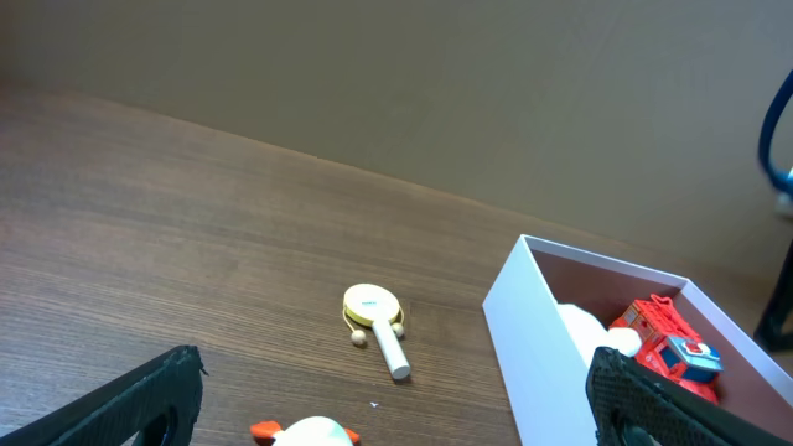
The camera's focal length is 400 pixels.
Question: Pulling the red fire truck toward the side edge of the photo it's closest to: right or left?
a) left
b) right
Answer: b

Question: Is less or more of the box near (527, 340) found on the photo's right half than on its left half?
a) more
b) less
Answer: a

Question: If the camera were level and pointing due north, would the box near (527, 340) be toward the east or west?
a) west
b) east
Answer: b

